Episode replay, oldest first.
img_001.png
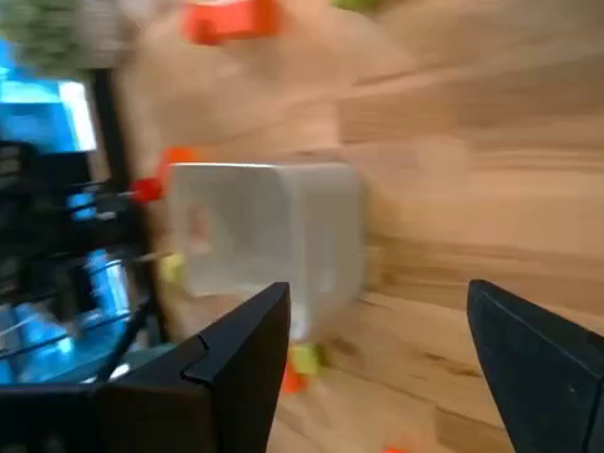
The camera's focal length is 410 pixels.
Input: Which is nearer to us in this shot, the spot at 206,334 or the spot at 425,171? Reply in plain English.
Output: Looks like the spot at 206,334.
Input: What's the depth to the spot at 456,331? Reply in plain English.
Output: 0.303 meters, roughly.
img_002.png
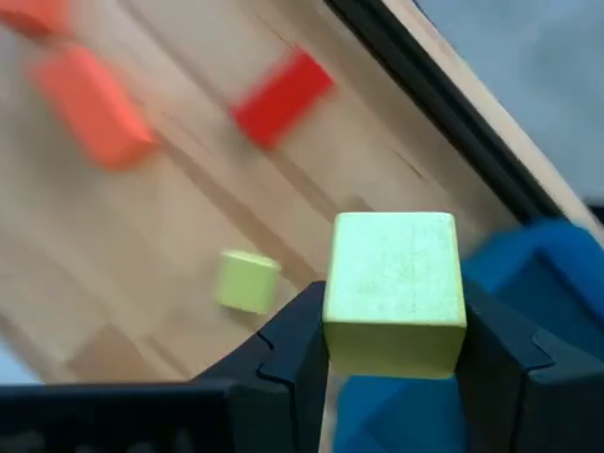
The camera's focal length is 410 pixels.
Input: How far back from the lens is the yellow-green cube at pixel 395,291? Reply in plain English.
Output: About 0.082 meters from the camera.
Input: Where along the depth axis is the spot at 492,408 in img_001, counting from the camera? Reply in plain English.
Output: Its depth is about 0.294 meters.
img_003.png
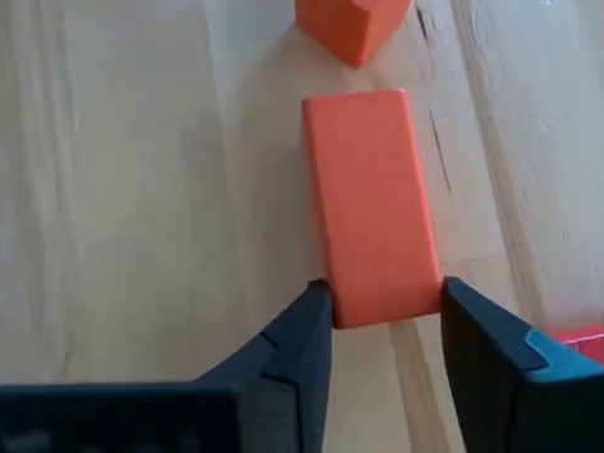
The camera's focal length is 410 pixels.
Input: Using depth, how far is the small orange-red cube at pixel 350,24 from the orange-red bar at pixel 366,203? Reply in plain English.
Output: About 0.060 meters apart.
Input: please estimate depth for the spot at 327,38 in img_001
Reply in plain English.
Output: 0.335 meters.
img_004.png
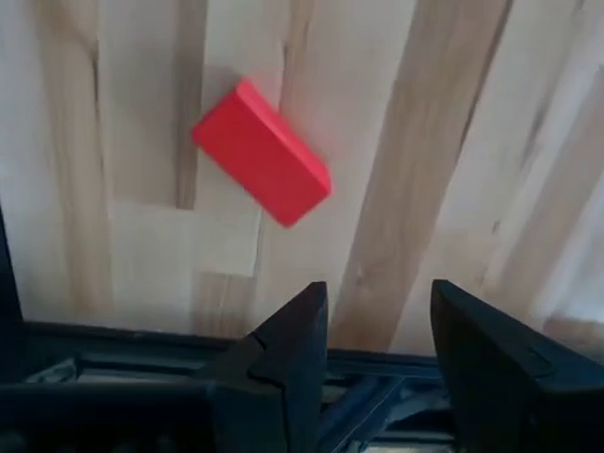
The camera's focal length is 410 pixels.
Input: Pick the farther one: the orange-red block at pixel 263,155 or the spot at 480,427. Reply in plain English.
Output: The orange-red block at pixel 263,155, by depth.
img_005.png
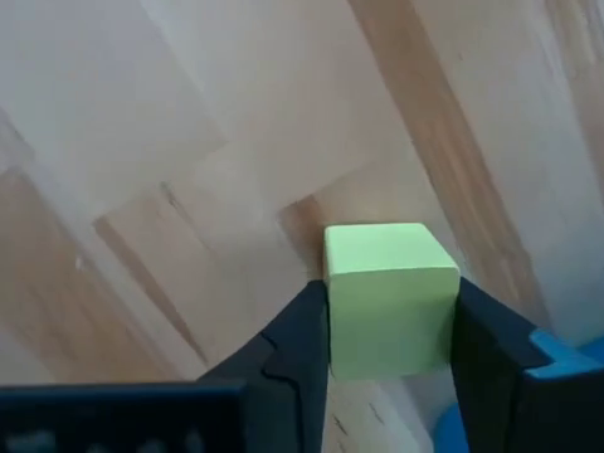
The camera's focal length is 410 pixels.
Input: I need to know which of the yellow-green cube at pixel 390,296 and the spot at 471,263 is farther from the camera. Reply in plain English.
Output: Probably the spot at 471,263.
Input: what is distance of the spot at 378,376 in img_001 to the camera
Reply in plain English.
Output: Somewhere near 0.377 meters.
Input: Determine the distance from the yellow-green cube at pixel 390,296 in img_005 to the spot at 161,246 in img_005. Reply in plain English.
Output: The distance is about 0.070 meters.
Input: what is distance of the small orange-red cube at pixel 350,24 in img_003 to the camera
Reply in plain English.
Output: Somewhere near 0.123 meters.
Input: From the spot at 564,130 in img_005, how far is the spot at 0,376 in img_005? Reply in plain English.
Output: About 0.190 meters.
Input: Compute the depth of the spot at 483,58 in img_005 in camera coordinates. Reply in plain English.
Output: Approximately 0.103 meters.
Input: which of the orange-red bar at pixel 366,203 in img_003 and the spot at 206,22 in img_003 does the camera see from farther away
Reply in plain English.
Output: the spot at 206,22 in img_003
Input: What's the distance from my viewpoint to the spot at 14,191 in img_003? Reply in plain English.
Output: It's about 0.137 meters away.
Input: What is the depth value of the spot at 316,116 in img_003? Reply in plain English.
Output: Roughly 0.106 meters.
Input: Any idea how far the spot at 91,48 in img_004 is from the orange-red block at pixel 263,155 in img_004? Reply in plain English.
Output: About 0.090 meters.
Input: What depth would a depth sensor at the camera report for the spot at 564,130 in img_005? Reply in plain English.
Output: The camera is 0.109 meters from the spot at 564,130 in img_005.
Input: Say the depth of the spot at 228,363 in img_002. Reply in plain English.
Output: Around 0.067 meters.
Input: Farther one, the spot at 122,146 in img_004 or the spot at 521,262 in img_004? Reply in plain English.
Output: The spot at 521,262 in img_004 is further away.
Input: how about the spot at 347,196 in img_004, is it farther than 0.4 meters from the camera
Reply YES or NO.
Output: NO.
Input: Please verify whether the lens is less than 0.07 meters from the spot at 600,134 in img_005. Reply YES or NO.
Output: NO.
